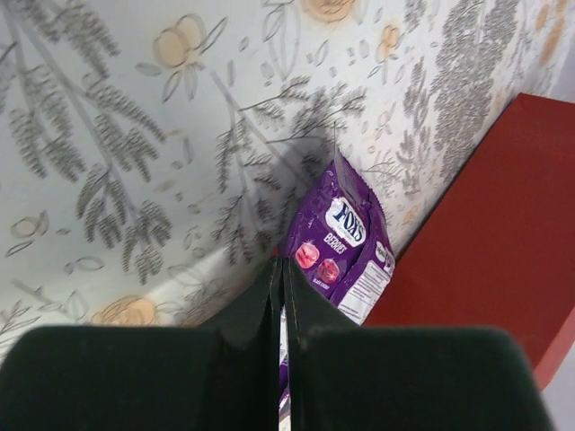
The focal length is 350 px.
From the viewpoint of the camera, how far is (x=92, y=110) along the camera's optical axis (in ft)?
0.322

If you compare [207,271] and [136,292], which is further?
[207,271]

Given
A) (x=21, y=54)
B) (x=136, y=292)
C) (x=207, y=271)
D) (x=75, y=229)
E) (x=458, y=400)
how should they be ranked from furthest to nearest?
(x=207, y=271) → (x=136, y=292) → (x=75, y=229) → (x=21, y=54) → (x=458, y=400)

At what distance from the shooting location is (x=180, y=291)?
151mm

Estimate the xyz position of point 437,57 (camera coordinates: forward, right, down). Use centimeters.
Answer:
(20.2, 8.6, -9.6)

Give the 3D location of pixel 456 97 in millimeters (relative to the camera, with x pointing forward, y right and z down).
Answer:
(241, 116, -86)

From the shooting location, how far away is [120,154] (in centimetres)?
10.9

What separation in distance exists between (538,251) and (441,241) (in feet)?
0.214

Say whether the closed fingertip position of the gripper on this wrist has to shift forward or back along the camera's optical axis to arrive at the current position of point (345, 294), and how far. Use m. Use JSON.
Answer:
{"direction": "forward", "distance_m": 0.025}

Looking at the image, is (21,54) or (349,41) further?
(349,41)

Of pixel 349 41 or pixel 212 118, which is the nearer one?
pixel 212 118

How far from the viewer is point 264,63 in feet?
0.421

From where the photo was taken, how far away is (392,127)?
20.3cm

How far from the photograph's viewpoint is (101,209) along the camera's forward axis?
11.3 centimetres

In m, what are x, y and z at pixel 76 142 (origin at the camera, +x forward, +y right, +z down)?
(0.099, -0.061, -0.022)

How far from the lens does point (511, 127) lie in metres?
0.301

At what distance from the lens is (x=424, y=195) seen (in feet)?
0.909

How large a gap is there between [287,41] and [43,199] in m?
0.098

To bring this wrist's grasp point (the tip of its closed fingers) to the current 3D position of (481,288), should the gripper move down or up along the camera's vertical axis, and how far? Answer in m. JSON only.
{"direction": "down", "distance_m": 0.031}

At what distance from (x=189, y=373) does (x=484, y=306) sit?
10.34 inches

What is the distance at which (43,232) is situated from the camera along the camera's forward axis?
104 mm

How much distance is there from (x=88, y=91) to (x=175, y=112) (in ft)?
0.086

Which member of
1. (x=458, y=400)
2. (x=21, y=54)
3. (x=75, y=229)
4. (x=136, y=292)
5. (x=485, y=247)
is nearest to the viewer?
(x=458, y=400)

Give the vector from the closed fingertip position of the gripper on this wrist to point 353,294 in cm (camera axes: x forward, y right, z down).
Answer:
(2.9, 3.6, 1.9)

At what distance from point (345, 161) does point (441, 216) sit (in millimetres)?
157

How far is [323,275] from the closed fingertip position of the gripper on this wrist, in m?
0.023
